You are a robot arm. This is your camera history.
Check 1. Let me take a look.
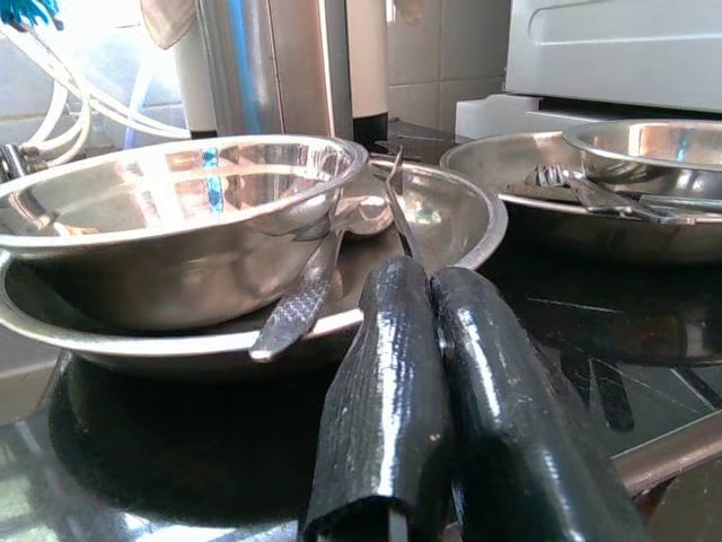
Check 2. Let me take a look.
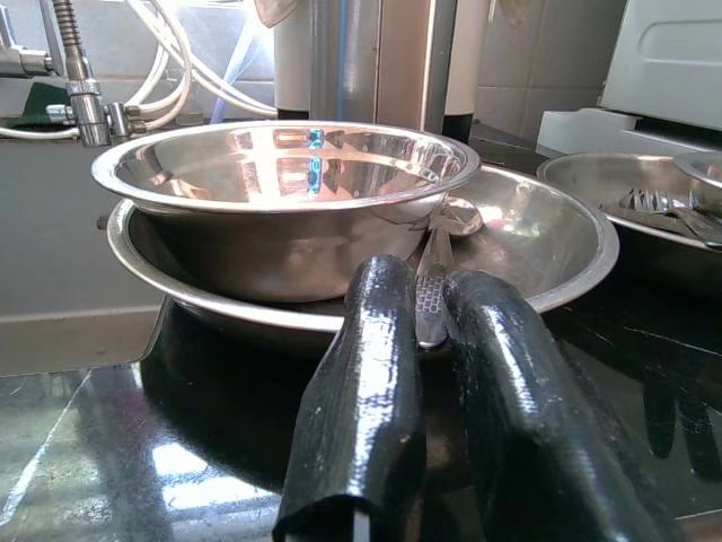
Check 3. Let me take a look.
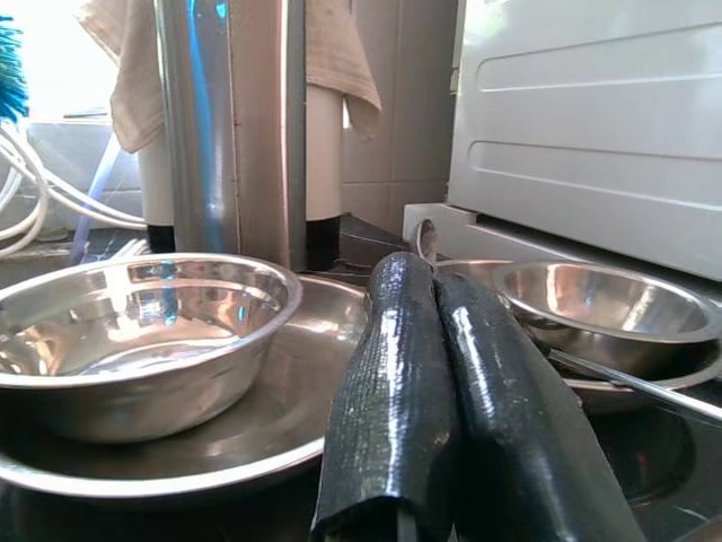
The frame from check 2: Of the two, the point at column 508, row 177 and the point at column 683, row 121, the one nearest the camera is the point at column 508, row 177.
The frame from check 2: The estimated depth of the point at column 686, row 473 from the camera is 117 mm.
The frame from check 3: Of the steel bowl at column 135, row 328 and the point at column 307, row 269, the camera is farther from the point at column 307, row 269.
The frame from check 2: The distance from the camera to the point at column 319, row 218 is 141 mm.
